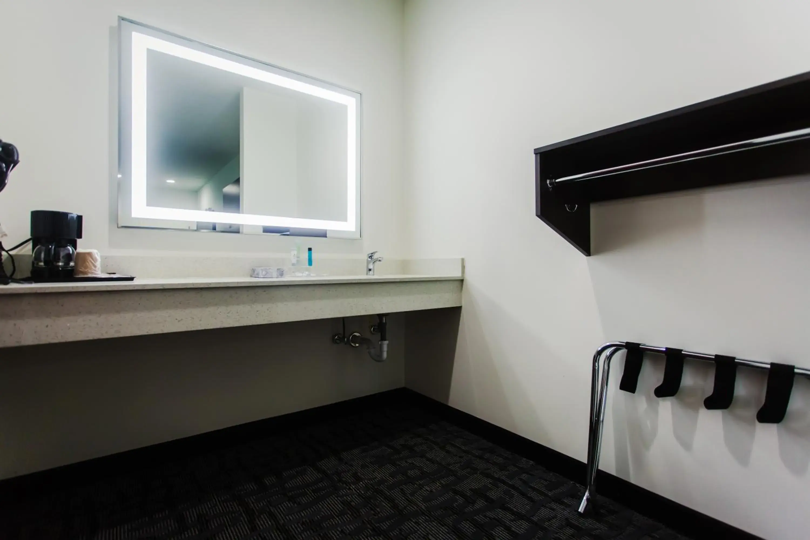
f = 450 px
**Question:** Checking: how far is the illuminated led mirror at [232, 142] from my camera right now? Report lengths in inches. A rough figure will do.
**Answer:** 75 in from the camera.

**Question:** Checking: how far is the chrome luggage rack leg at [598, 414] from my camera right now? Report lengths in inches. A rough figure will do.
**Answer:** 55 in from the camera.

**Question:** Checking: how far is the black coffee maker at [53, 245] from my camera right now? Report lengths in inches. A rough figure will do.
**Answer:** 55 in from the camera.

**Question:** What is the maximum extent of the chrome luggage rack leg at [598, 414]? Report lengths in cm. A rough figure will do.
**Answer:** That's around 53 cm.

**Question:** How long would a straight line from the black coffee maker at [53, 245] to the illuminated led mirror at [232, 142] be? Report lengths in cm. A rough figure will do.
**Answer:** Straight line: 76 cm.

